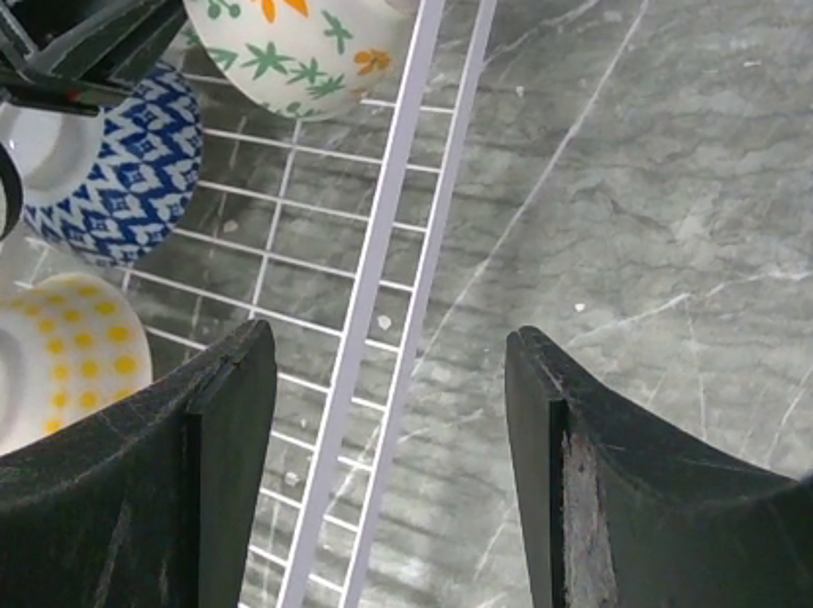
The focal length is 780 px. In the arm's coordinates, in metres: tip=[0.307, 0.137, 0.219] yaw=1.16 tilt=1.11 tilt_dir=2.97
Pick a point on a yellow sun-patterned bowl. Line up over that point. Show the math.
Yellow sun-patterned bowl: at (54, 355)
Spot straight below the gripper: (618, 358)
Error right in the picture ~ -0.240 m
Error up in the picture ~ 0.001 m
Picture right, in the arm's axes = (cos(yaw), sin(yaw)) = (cos(1.16), sin(1.16)) = (0.399, 0.917)
Picture up, in the arm's axes = (-sin(yaw), cos(yaw)) = (-0.917, 0.399)
Move = error right * picture right + error up * picture up = -0.240 * (0.399, 0.917) + 0.001 * (-0.917, 0.399) = (-0.097, -0.220) m
Target = tip + move = (0.307, 0.137) + (-0.097, -0.220) = (0.210, -0.083) m
Distance to move = sqrt((-0.097)**2 + (-0.220)**2) = 0.240 m
Lined up before the move (within 0.02 m)? 0.240 >= 0.02, so no
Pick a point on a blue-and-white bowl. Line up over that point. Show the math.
Blue-and-white bowl: at (110, 179)
Spot straight below the gripper: (618, 358)
Error right in the picture ~ -0.215 m
Error up in the picture ~ 0.083 m
Picture right, in the arm's axes = (cos(yaw), sin(yaw)) = (cos(1.16), sin(1.16)) = (0.399, 0.917)
Picture up, in the arm's axes = (-sin(yaw), cos(yaw)) = (-0.917, 0.399)
Move = error right * picture right + error up * picture up = -0.215 * (0.399, 0.917) + 0.083 * (-0.917, 0.399) = (-0.162, -0.164) m
Target = tip + move = (0.307, 0.137) + (-0.162, -0.164) = (0.145, -0.027) m
Distance to move = sqrt((-0.162)**2 + (-0.164)**2) = 0.231 m
Lined up before the move (within 0.02 m)? 0.231 >= 0.02, so no
